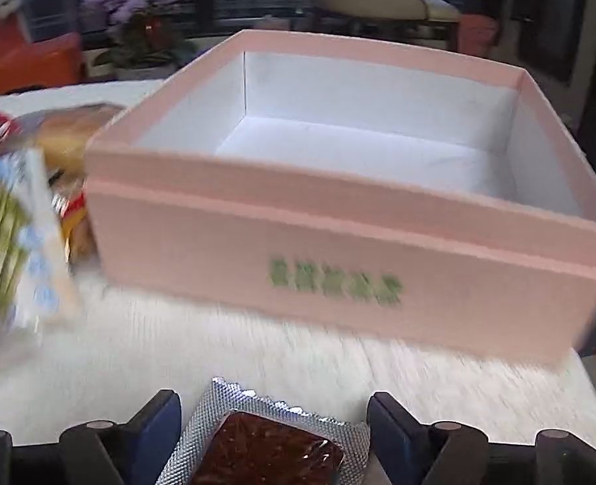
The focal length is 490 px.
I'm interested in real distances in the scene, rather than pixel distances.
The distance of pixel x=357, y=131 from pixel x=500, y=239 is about 8 in.
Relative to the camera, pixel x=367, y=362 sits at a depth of 7 in.
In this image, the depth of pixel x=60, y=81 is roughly 63 in.
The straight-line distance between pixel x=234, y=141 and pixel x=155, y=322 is 6 in.
